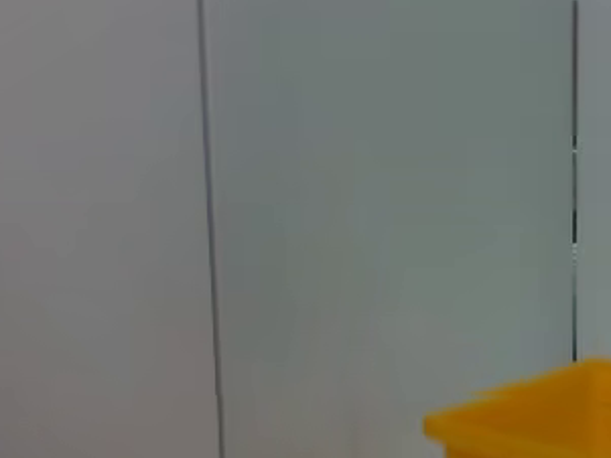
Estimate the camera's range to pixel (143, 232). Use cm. 54.8
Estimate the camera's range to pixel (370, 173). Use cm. 68.8
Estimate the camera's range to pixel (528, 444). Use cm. 52.9
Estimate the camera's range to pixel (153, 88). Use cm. 54.6
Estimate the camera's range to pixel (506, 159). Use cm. 82.2
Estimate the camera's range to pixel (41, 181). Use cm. 50.1
